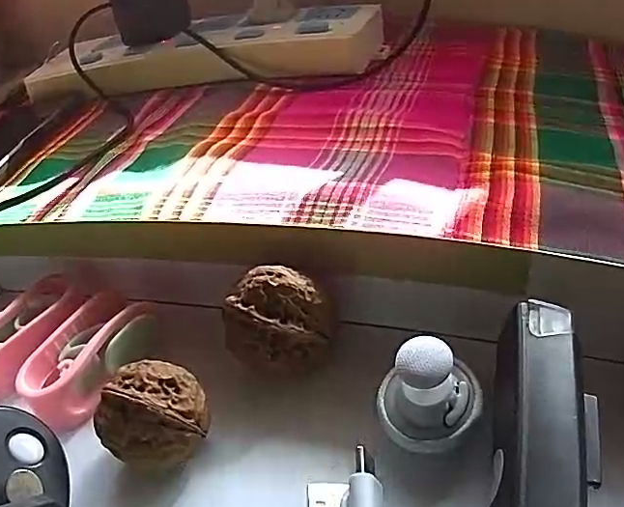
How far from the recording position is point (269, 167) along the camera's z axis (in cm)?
25.6

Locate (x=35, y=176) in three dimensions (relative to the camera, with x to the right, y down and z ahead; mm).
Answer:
(-156, -51, 313)

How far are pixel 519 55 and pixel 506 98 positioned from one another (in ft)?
0.24

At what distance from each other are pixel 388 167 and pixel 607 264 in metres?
0.13

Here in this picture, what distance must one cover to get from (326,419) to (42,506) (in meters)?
0.08

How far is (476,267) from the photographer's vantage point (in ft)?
0.49

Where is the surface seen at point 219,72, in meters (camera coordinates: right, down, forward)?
(-0.057, -0.116, 0.362)

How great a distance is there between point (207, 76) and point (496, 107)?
0.18 meters

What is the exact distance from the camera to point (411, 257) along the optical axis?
15.6 centimetres

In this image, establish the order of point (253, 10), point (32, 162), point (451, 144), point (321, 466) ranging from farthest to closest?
point (253, 10), point (32, 162), point (451, 144), point (321, 466)

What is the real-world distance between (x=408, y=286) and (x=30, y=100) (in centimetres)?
37.3

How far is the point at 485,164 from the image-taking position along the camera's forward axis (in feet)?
0.80

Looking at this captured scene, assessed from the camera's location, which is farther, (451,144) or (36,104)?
(36,104)

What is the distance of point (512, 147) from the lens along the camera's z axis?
25.8 centimetres

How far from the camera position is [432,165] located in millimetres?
249

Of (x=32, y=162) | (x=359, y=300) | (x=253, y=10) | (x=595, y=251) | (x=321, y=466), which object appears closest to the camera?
(x=321, y=466)

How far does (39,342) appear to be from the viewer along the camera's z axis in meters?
0.18

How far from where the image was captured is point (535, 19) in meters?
0.40

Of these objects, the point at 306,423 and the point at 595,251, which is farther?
the point at 595,251

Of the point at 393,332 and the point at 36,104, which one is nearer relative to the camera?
the point at 393,332

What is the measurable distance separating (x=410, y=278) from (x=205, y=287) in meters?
0.07

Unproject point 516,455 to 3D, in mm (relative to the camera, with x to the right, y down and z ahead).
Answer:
(40, 38, 107)

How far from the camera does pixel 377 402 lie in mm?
142
